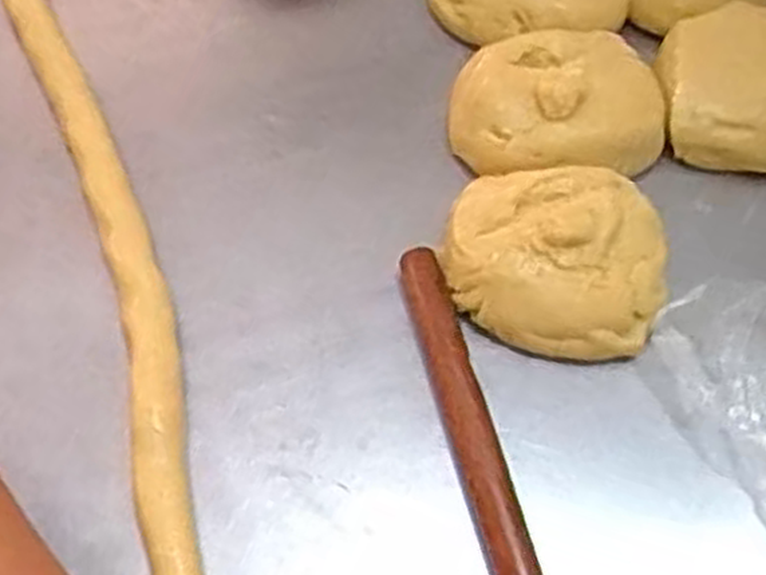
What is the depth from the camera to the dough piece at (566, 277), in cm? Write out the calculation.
Opposite edges: (437, 255), (668, 255)
Physical size parallel to the image plane ≈ 15.5 cm
Apparent size = 668 − 437 = 231 px
Focal length ≈ 940 px
Depth = focal length × physical size / apparent size = 940 × 15.5 / 231 = 63.1 cm
